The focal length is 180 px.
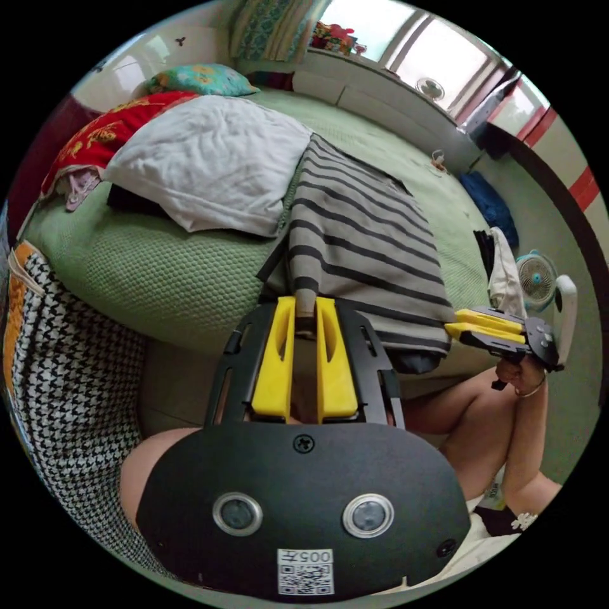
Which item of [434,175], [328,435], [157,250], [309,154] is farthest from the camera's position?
[434,175]

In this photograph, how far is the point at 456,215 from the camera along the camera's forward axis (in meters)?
0.542

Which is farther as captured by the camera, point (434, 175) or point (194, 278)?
point (434, 175)

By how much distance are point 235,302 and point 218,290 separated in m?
0.028

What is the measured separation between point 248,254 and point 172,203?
147 mm

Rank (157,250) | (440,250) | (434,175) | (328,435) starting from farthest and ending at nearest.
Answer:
(434,175)
(440,250)
(157,250)
(328,435)

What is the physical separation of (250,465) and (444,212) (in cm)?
81.7

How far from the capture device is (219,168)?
0.678 ft

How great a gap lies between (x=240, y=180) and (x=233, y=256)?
0.417ft

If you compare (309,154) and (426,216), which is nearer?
(309,154)

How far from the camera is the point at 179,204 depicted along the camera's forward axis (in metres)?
0.192

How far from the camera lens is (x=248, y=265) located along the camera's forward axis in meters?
0.239

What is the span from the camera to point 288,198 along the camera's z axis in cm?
27.1

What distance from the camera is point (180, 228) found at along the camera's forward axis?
0.214 meters

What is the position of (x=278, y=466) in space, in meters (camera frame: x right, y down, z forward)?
(-0.009, 0.047, 0.041)

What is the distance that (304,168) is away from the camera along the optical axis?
282 millimetres

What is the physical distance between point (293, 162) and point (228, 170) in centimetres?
14.9

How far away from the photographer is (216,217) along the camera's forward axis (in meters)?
0.216

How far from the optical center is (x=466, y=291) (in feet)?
1.189

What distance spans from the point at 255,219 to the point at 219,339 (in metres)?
0.187

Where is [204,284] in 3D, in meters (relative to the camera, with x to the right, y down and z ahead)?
(-0.140, -0.034, 0.215)

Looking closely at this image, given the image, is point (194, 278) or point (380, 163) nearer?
point (194, 278)

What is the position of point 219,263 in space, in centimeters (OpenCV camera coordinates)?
(-12.3, -6.4, 22.5)
